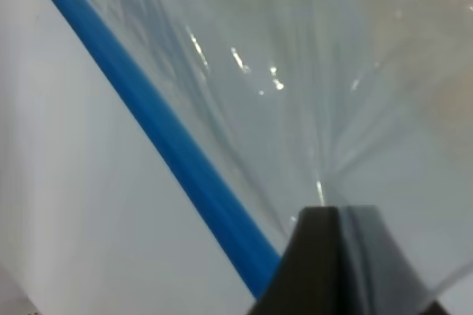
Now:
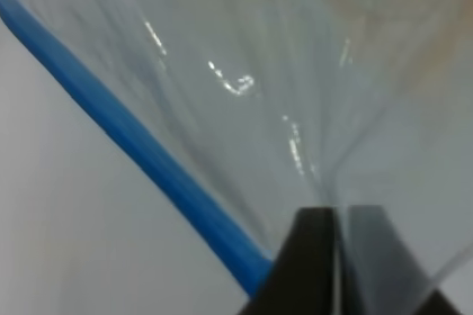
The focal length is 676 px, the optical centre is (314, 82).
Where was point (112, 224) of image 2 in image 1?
[155, 209]
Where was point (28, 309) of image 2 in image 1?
[73, 292]
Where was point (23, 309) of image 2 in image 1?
[67, 292]
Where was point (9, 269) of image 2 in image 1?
[54, 252]
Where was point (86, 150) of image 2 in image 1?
[131, 136]
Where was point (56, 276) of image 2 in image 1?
[101, 259]
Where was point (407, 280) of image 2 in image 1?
on the gripper
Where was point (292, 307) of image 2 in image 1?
on the gripper
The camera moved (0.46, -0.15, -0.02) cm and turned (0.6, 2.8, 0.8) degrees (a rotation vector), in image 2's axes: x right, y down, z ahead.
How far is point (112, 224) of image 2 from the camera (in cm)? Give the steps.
Match in image 1: (155, 209)
Lens distortion: small
Without the rotation = (155, 209) rotated by (-0.6, -2.8, -0.8) degrees = (121, 220)
Shift in x = 121 − 112 = 9 px, too small to triangulate
Depth by eye ≈ 32.1 cm
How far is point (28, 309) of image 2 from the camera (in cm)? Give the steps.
Match in image 1: (73, 292)
Lens distortion: small
Without the rotation = (73, 292) rotated by (-0.6, -2.8, -0.8) degrees = (37, 308)
Shift in x = 37 − 28 = 9 px, too small to triangulate
Depth by eye ≈ 37.2 cm
